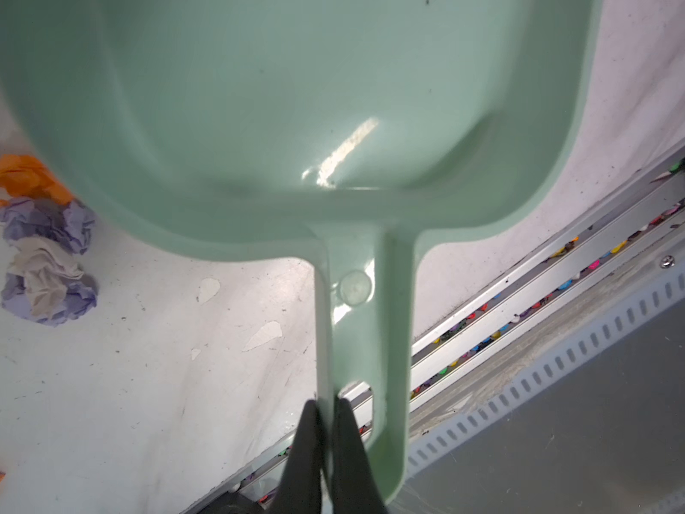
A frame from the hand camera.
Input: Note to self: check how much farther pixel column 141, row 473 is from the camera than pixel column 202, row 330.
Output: 3.8 cm.
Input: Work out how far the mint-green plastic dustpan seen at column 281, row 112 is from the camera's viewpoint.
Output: 9.2 cm.
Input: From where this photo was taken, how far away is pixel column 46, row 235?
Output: 12.7 cm.
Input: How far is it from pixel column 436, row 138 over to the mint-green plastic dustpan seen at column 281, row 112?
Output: 5.7 cm.
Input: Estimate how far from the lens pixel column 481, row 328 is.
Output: 23.0 cm.
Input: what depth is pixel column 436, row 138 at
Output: 10.8 cm.
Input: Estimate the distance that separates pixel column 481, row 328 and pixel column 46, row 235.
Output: 27.2 cm.
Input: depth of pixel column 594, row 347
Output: 25.9 cm.
